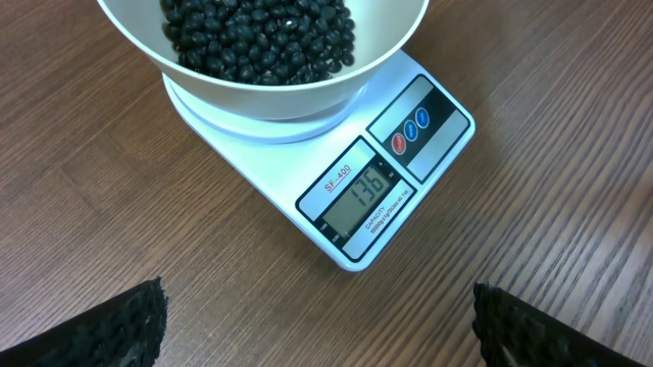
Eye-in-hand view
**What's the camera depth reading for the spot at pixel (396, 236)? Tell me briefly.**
It's 9 in away.

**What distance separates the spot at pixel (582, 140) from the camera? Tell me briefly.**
Depth: 11 in.

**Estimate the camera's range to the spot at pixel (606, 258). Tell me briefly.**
About 10 in from the camera.

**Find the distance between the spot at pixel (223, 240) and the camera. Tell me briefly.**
Depth: 9 in.

